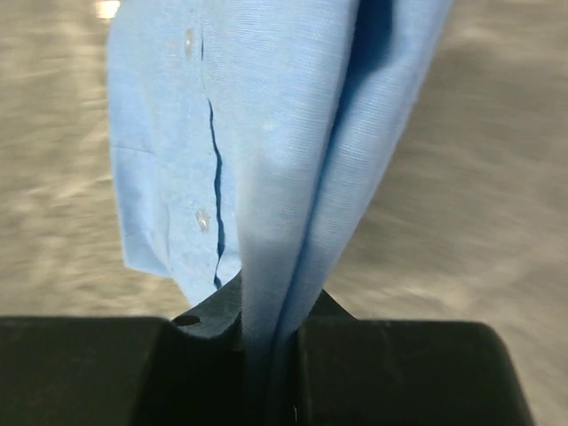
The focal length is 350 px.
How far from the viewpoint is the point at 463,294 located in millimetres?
278

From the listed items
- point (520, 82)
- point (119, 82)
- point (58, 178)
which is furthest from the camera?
point (58, 178)

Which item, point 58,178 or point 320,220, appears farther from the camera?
point 58,178

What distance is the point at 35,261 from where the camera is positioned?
34.7 centimetres

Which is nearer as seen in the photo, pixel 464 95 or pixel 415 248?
pixel 464 95

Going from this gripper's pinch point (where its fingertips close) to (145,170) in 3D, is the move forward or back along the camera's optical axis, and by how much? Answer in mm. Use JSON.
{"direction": "forward", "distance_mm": 111}

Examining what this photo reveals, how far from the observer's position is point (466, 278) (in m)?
0.273

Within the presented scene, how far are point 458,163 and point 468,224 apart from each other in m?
0.048

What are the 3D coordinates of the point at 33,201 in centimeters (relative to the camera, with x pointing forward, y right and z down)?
(31.9, -23.9, -1.0)

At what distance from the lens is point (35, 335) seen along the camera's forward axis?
3.3 cm

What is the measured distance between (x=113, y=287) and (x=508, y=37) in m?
0.379

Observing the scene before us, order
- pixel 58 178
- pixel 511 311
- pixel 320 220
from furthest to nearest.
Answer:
pixel 58 178
pixel 511 311
pixel 320 220

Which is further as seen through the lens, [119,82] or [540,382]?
[540,382]

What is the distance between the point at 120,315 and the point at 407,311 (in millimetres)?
280

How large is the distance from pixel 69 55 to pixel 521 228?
1.181 ft

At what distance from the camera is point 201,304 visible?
0.279ft

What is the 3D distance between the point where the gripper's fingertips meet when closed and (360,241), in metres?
0.141

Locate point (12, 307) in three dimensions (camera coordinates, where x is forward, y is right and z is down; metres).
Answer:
(0.378, -0.305, 0.105)

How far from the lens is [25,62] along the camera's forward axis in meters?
0.270

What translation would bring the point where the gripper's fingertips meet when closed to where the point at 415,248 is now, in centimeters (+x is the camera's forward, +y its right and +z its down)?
(12.1, 10.2, 1.1)

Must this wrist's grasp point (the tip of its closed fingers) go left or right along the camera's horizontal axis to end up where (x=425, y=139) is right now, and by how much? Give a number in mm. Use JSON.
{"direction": "right", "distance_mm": 98}

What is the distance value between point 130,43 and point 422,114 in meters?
0.204

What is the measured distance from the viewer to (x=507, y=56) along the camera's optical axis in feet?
0.700

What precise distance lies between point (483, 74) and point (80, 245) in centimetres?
36.1

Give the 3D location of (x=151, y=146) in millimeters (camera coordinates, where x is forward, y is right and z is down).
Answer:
(251, -101, -47)

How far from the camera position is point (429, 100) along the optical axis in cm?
23.1

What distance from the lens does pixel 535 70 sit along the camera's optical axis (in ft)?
0.701
